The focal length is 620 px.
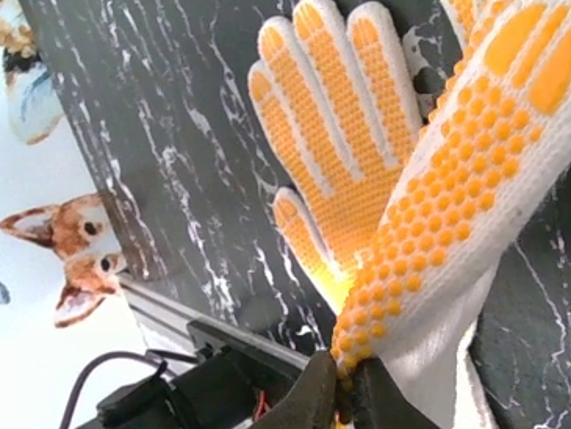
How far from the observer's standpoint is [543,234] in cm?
22.5

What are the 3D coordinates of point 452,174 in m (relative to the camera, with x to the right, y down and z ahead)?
(0.030, -0.007, 0.109)

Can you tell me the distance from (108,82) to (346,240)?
12.20 inches

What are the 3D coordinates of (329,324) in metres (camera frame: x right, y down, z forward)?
(0.029, 0.071, 0.393)

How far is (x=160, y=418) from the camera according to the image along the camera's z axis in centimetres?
46.3

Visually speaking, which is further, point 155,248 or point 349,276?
point 155,248

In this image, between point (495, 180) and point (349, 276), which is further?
point (349, 276)

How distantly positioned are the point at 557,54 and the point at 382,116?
174 millimetres

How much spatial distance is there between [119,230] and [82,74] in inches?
7.19

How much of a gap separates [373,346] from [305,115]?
20.6cm

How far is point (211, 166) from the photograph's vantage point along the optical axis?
446 mm

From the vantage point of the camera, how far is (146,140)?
0.53 m

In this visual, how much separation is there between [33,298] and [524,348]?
2.094ft

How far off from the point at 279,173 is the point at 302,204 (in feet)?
0.09

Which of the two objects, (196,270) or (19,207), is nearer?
(196,270)

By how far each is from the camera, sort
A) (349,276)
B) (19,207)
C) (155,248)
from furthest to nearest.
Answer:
(19,207) → (155,248) → (349,276)

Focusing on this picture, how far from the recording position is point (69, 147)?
2.509 ft

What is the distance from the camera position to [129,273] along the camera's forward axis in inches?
30.12

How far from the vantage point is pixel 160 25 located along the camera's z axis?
42.6cm

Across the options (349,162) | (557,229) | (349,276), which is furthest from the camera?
(349,276)

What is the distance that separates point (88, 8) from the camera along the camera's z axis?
0.52 meters

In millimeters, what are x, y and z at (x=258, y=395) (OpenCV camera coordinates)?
(-22, 152, 509)

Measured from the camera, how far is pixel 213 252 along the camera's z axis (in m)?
0.51
